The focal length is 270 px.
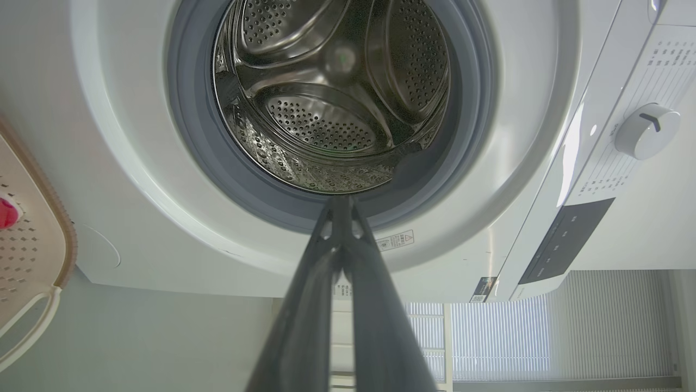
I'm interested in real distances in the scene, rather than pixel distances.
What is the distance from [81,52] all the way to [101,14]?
0.141 feet

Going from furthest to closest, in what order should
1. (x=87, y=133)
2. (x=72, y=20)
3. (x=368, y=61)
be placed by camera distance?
(x=368, y=61) > (x=87, y=133) > (x=72, y=20)

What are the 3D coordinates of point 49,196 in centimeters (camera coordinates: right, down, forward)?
(-36.5, 1.2, 30.8)

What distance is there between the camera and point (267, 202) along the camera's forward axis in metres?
0.366

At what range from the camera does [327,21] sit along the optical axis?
0.587 metres

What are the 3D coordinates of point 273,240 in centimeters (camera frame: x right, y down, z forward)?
(-11.0, 8.0, 39.9)

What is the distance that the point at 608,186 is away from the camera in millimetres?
316

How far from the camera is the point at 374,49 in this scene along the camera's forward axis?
1.995 ft

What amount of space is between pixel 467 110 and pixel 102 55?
1.257 ft

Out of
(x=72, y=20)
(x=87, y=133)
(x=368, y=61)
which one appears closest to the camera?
(x=72, y=20)

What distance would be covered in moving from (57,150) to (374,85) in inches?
22.92

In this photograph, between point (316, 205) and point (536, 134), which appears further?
point (316, 205)

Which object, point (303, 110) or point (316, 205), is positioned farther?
point (303, 110)

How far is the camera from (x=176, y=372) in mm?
735

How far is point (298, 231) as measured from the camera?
0.381 m

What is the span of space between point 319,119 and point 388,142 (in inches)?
7.77

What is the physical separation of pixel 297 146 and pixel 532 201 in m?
0.576

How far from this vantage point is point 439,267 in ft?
1.258

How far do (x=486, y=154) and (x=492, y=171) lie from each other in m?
0.025

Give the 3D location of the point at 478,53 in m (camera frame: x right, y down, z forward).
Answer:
(0.125, -0.127, 0.250)

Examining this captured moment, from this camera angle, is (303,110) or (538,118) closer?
(538,118)

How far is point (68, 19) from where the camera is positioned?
0.229m

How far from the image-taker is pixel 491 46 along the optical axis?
0.246 metres
